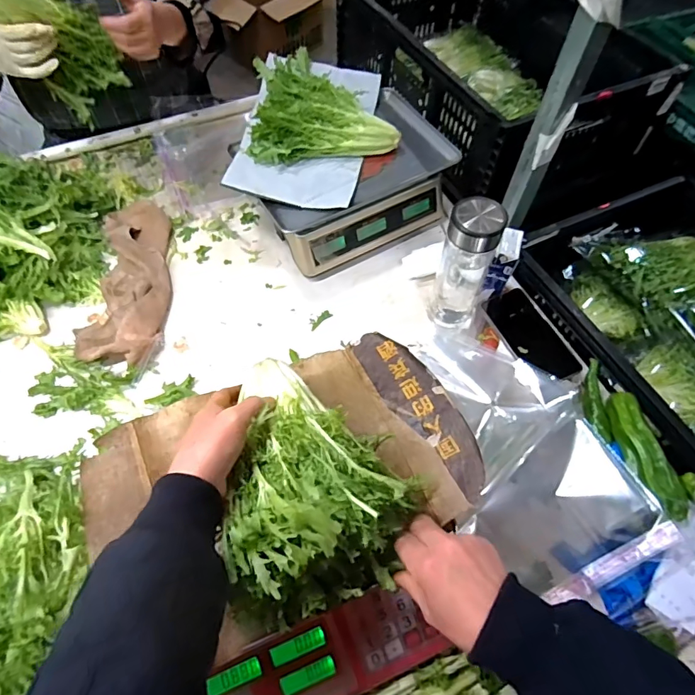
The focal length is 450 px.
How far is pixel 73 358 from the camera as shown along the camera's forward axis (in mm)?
675

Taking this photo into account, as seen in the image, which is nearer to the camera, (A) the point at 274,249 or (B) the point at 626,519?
(B) the point at 626,519

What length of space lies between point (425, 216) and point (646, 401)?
44.8 centimetres

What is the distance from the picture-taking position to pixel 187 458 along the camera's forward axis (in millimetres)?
373

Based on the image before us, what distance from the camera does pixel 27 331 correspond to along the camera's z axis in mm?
700

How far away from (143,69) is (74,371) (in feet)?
1.997

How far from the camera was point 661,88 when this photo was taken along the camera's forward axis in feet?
2.460

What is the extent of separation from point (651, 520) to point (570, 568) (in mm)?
106

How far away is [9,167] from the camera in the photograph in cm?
75.2

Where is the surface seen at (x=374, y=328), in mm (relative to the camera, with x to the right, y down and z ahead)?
(43, -31, 716)

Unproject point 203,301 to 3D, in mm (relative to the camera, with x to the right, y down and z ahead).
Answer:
(-238, -76, 743)

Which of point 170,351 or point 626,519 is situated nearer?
point 626,519

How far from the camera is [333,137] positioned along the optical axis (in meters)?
0.716

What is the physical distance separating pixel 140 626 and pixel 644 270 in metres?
0.808

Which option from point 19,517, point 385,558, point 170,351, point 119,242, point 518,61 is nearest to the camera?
point 385,558

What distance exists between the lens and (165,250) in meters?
0.790

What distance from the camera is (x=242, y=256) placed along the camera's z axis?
794 mm

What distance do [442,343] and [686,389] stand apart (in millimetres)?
354

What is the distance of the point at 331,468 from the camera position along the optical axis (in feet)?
1.288

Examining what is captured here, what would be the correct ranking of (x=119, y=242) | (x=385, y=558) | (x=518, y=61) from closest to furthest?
(x=385, y=558)
(x=119, y=242)
(x=518, y=61)

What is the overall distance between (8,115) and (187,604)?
4.451ft

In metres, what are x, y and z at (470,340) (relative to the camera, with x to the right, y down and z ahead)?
(0.181, -0.011, 0.664)

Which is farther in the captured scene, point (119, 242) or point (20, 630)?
point (119, 242)
